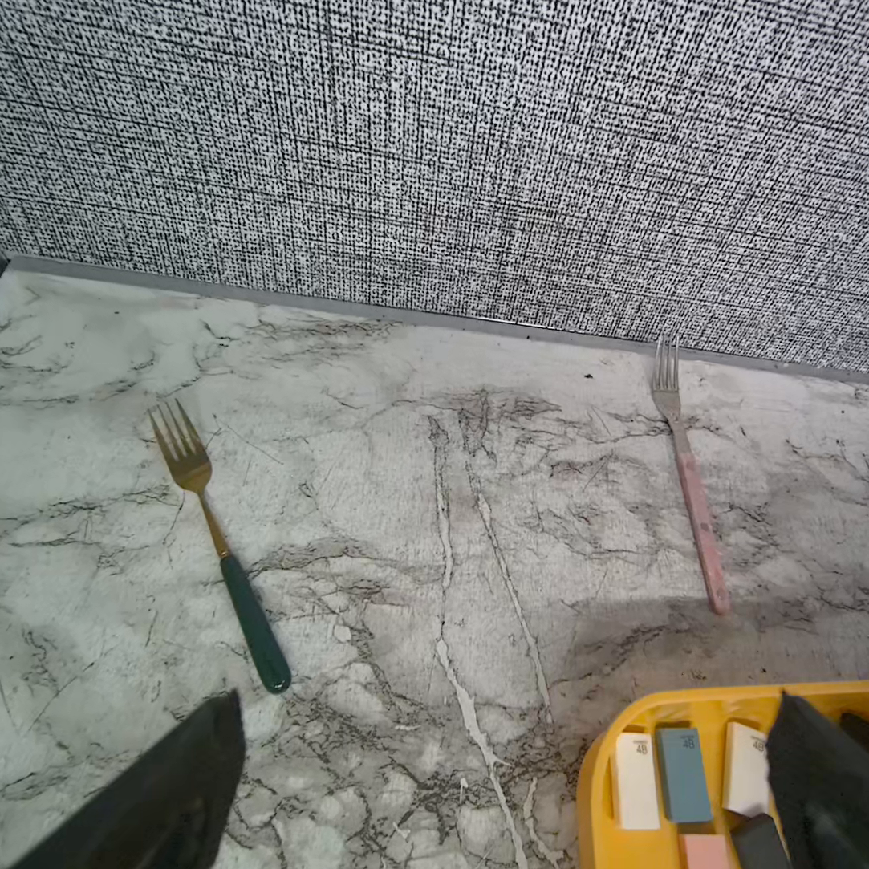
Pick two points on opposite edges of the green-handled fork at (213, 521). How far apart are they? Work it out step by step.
Actual span ≈ 19.6 cm
Endpoints: (164, 406), (285, 688)
Span in the image = sqrt((285 - 164)^2 + (688 - 406)^2) = 307 px
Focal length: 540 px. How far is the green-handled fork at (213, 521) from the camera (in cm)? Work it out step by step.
Depth = focal length * actual span / span in the image = 540 * 19.6 / 307 = 34.5 cm
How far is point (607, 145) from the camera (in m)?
0.37
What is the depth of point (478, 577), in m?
0.35
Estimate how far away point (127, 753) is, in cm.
27.9
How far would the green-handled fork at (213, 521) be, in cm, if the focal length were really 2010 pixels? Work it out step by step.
Depth = focal length * actual span / span in the image = 2010 * 19.6 / 307 = 128.3 cm
